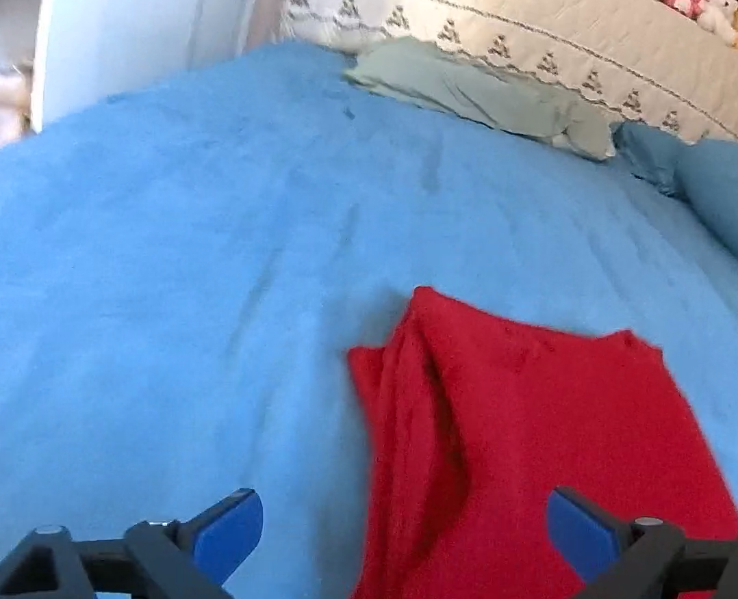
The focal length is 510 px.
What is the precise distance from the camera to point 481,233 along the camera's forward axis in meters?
0.54

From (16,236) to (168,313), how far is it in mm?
153

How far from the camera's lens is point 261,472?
222 mm

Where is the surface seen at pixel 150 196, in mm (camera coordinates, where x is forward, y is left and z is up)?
(416, 192, 96)

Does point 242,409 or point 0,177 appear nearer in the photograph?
point 242,409

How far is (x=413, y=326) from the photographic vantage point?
1.036 feet

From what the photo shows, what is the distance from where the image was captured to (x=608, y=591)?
64mm

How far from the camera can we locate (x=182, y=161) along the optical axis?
1.624 ft

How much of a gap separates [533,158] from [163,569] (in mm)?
1026

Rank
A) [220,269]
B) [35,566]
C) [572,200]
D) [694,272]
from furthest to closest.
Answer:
1. [572,200]
2. [694,272]
3. [220,269]
4. [35,566]

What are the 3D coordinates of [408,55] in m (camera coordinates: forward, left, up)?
(1.175, -0.087, 0.619)

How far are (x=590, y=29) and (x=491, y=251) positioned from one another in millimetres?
1321

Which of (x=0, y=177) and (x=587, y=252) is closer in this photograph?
(x=0, y=177)

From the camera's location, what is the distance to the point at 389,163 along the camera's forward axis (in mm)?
661

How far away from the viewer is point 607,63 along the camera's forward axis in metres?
1.39

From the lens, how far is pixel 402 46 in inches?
47.61

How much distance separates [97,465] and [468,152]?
778 millimetres

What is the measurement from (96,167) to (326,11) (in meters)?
1.25

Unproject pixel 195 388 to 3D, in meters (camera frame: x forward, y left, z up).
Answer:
(0.255, 0.092, -0.045)

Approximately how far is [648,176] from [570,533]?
1.38m

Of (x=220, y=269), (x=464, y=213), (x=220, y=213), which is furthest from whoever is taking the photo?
(x=464, y=213)

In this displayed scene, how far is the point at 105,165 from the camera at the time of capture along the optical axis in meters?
0.44

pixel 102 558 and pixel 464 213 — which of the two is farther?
pixel 464 213
